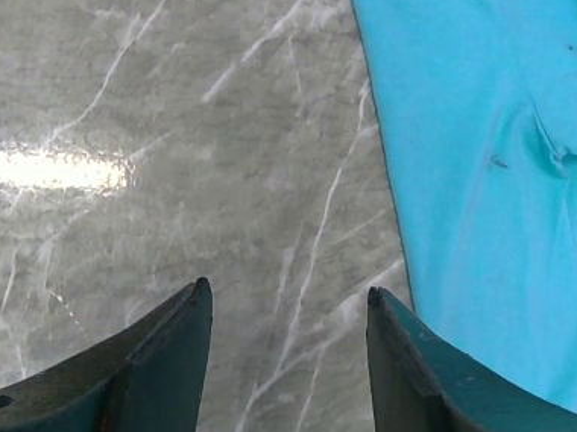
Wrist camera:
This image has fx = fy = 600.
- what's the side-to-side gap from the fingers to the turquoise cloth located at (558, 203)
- About 15.0 cm to the right, I think.
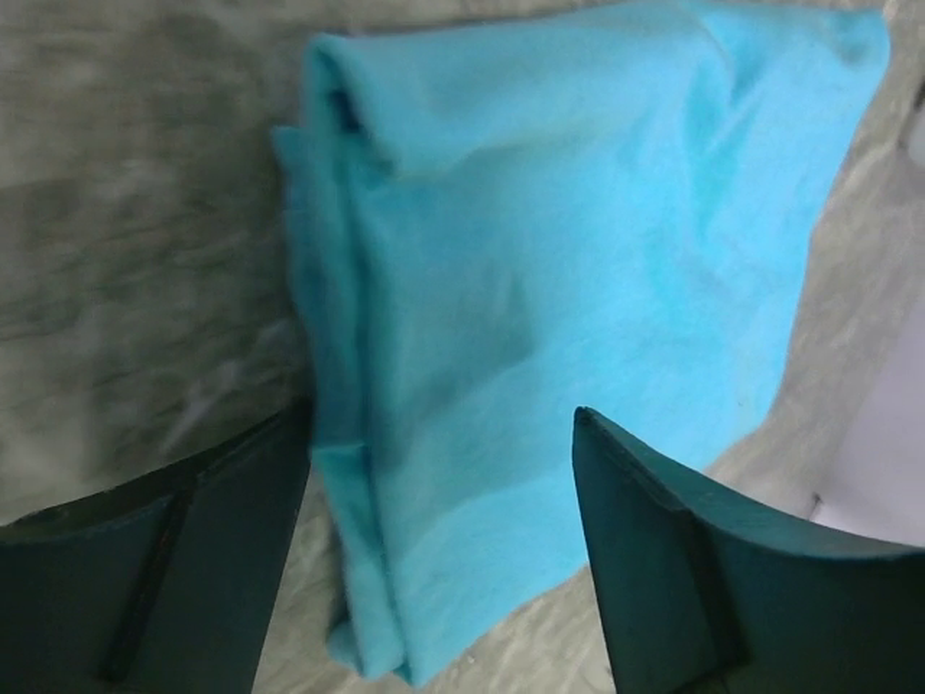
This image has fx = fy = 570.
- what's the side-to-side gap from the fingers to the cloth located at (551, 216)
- About 2.9 cm to the right, I think.
